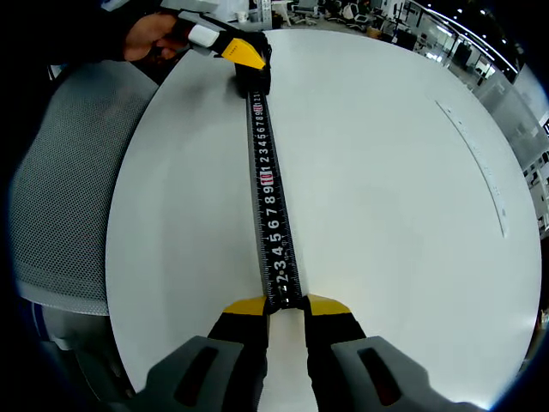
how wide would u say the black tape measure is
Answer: approximately 2.2 centimetres
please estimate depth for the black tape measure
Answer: approximately 12.0 centimetres
